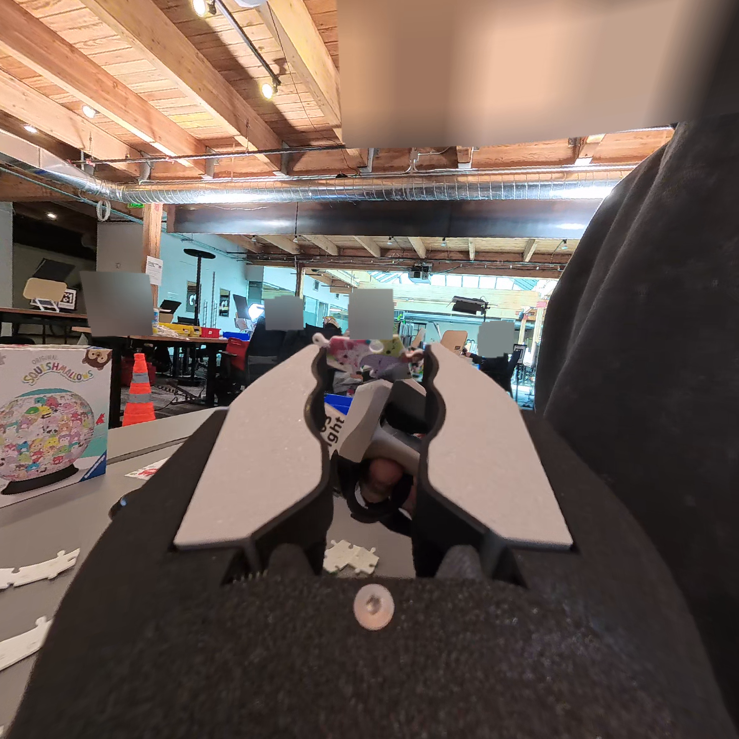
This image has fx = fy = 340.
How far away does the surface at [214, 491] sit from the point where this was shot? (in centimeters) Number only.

7.1

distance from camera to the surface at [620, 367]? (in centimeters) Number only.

23.6

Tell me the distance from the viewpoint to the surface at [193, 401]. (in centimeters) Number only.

394.1

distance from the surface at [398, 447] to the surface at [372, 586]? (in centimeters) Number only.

11.9

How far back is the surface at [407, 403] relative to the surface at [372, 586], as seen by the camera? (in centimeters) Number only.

14.1

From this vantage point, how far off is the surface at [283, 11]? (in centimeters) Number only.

243.0

